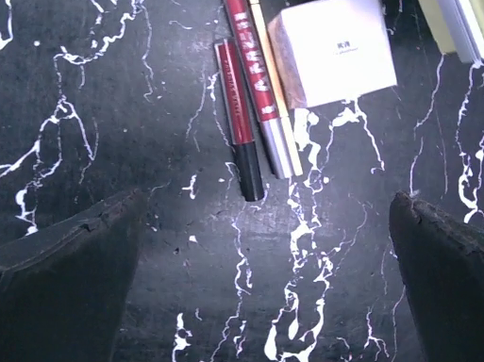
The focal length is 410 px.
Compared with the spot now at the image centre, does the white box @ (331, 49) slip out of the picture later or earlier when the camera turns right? Later
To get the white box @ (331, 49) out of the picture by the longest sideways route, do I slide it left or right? Left
